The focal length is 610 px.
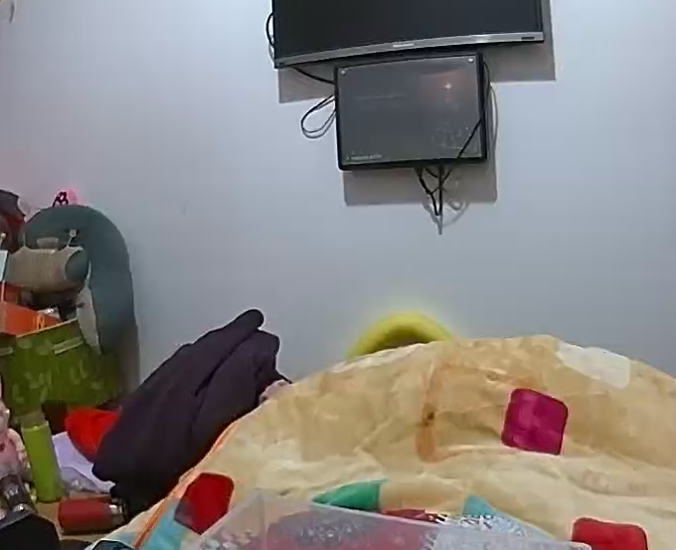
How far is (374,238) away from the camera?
171.3 cm

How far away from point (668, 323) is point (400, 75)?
968 millimetres

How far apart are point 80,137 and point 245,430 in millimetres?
1505

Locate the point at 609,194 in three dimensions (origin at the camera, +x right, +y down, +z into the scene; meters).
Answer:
(0.697, -0.230, 1.487)

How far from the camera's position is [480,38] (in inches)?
57.80

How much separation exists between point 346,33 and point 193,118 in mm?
558

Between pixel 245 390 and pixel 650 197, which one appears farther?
pixel 650 197

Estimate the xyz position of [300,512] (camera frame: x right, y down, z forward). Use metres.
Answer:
(-0.031, 0.180, 0.445)

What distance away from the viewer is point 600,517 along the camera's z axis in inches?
24.22

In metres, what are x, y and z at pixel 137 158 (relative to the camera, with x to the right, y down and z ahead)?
(-0.656, -0.395, 1.927)

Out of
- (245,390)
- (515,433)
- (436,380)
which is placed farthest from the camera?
(245,390)

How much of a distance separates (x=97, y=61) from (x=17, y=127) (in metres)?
0.449

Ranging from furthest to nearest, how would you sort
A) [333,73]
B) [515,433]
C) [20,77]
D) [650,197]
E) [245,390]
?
[20,77] > [333,73] > [650,197] > [245,390] > [515,433]

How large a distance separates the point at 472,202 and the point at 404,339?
0.421 metres

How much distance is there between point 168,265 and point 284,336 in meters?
0.458

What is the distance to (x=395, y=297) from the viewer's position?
171.8 centimetres

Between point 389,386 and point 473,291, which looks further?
point 473,291

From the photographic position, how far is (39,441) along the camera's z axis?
111.6 centimetres

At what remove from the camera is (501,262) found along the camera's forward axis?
5.274 feet

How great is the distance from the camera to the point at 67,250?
185.4 cm

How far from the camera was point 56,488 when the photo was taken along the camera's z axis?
110.9 centimetres

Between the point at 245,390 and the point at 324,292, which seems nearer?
the point at 245,390

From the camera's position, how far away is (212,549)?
387 mm
